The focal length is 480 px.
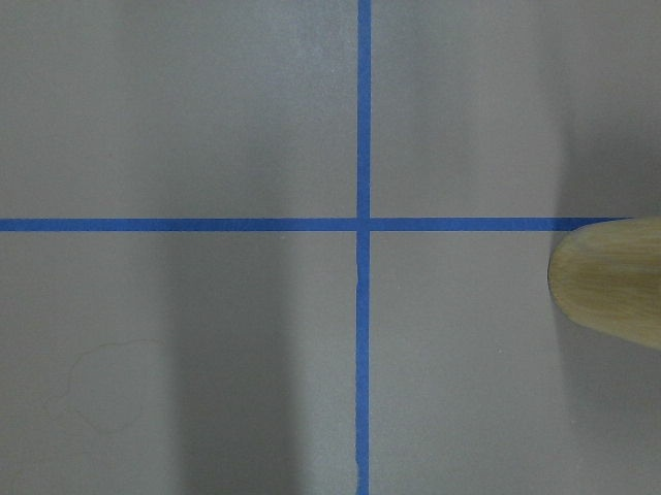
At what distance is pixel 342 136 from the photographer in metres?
0.367

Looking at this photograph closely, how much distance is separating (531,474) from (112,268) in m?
0.361

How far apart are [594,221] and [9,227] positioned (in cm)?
45.3

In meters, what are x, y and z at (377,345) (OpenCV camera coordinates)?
(0.035, 0.077, 0.367)

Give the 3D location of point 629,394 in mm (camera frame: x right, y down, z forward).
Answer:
(226, 113, 362)

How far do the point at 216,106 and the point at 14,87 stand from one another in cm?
16.2

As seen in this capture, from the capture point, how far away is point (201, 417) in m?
0.372

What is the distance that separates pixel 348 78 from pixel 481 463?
313mm

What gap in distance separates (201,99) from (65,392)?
0.834ft

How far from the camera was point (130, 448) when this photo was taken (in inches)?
14.72

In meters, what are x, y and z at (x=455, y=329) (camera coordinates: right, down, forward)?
(0.095, 0.064, 0.365)

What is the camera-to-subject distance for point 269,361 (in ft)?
1.214

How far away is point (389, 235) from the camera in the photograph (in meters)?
0.367

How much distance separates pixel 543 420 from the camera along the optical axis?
14.32 inches

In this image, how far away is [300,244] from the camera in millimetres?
369

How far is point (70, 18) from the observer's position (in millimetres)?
374

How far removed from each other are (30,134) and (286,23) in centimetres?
21.9

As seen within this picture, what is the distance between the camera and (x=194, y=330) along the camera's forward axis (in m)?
0.372
